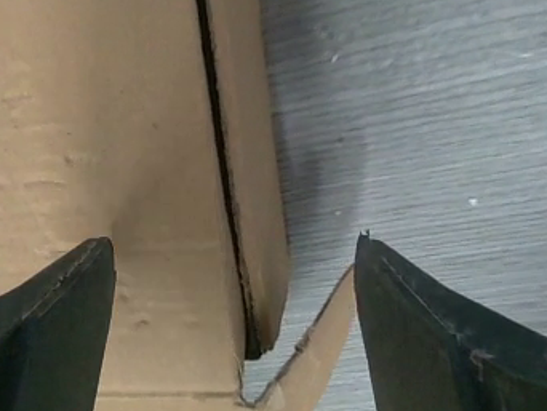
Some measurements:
(1) Depth comparison between the surface at (99, 399) and the surface at (138, 66): which is farther?
Solution: The surface at (99, 399).
(2) Please report the distance between the lens and the surface at (107, 99). (in mm)
Solution: 147 mm.
(3) Let me know the depth of the surface at (397, 395). (in mm)
Solution: 112 mm.
(4) So how far is the surface at (138, 66) from the surface at (99, 399)? (in mm)
Solution: 92 mm.
(5) How far into the scene is the surface at (18, 221), counting from the camera? (in mm)
Solution: 160 mm.
(6) What's the spatial distance between the surface at (93, 88) and the surface at (397, 395)? (in mm)
Solution: 95 mm.
(7) Depth reading at the surface at (365, 285)? (in mm)
Solution: 135 mm.
